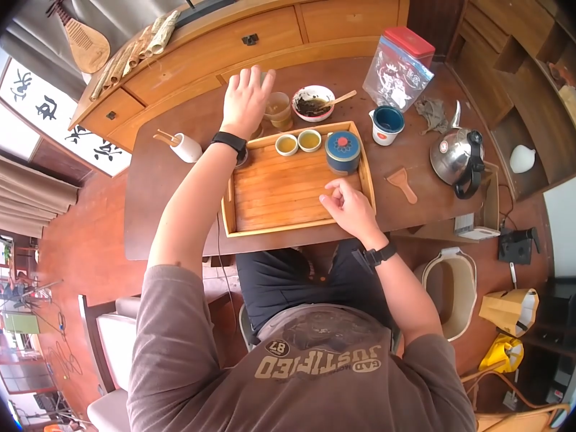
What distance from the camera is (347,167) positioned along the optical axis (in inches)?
17.93

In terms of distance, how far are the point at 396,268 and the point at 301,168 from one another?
0.327 meters

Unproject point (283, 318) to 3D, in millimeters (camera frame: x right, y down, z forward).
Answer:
(-13, 254, 511)

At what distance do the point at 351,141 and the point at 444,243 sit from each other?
769 millimetres

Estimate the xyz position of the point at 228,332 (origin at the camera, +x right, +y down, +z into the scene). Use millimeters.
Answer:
(-345, 671, 1129)

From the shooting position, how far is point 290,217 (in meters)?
0.531

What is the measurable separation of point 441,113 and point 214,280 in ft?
4.417

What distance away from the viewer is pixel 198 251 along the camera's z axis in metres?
0.291

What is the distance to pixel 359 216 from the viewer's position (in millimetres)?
410

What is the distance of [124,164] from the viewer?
165.4 centimetres

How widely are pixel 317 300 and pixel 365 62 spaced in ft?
2.501

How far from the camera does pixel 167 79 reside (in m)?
0.658

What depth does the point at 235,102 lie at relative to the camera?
1.200 feet

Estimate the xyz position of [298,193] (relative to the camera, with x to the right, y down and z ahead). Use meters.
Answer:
(0.025, -0.055, 0.539)

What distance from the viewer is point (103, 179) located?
1.833 meters

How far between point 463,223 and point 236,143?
36.60 inches

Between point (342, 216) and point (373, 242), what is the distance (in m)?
0.080

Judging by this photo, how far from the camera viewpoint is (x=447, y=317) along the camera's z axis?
2.826 feet
